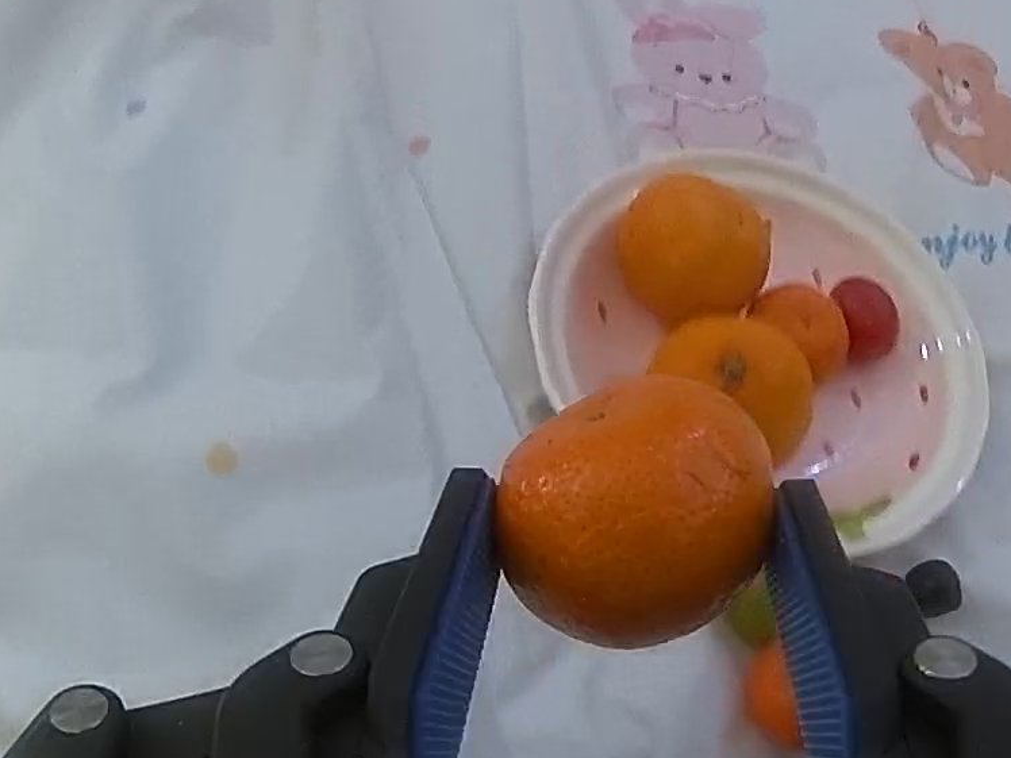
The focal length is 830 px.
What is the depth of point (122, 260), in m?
0.27
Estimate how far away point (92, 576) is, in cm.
20.9
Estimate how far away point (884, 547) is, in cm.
30.3
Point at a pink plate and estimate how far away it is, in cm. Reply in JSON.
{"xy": [891, 449], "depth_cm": 33.5}
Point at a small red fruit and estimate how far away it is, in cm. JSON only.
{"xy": [868, 308], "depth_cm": 35.5}
